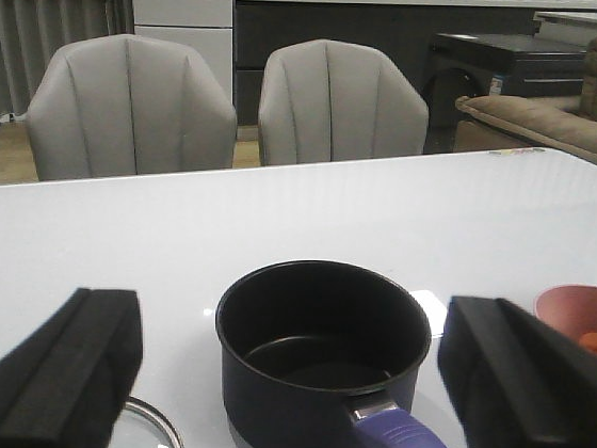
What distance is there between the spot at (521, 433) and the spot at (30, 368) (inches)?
That's roughly 2.9 inches.
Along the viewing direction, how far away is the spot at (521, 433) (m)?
Around 0.077 meters.
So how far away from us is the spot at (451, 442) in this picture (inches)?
The spot at (451, 442) sits about 16.7 inches away.
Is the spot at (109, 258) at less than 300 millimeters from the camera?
No
